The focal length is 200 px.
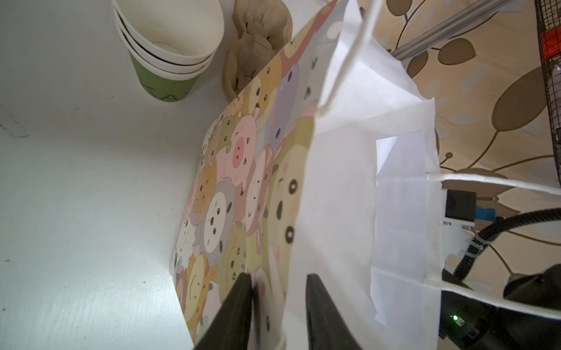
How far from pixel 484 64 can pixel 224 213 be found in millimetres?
758

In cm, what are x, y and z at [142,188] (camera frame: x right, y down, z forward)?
(-18.7, 1.7, 26.5)

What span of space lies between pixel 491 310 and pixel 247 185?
27.2cm

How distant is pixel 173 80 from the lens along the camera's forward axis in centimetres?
21.2

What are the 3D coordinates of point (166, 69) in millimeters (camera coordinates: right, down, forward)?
(-110, -96, 189)

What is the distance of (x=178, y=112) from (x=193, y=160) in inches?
2.79

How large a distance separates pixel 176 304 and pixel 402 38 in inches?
34.97

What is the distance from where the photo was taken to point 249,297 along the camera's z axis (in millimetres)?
83

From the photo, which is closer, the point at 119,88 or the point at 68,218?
the point at 68,218

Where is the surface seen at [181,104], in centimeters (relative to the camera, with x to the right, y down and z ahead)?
(-15.1, -10.2, 29.9)

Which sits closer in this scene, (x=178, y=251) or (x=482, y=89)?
(x=178, y=251)

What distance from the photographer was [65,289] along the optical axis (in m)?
0.219

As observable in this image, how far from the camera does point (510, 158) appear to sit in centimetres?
46.4

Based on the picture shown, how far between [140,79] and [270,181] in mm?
254

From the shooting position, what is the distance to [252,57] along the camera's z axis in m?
0.318

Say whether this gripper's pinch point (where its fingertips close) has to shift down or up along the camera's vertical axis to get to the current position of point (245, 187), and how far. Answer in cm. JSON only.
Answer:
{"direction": "up", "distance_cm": 4.3}

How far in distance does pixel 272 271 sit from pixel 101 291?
0.283 metres

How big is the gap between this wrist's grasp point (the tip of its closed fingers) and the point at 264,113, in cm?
10.1

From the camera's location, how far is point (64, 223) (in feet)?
0.732

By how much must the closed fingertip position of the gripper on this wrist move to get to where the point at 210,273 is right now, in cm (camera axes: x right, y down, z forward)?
(-5.3, 1.9, 5.4)

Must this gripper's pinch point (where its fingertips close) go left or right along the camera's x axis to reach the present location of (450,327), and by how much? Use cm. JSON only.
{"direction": "right", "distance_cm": 18.0}

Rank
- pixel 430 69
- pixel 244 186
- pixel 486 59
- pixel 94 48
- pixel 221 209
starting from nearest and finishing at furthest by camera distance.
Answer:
pixel 244 186 < pixel 221 209 < pixel 94 48 < pixel 486 59 < pixel 430 69

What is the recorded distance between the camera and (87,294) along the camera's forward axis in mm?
228

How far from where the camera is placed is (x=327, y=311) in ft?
0.227

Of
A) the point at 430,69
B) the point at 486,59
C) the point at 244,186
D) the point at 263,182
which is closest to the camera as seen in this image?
the point at 263,182

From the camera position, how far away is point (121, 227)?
0.250 meters

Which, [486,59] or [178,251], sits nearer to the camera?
[178,251]
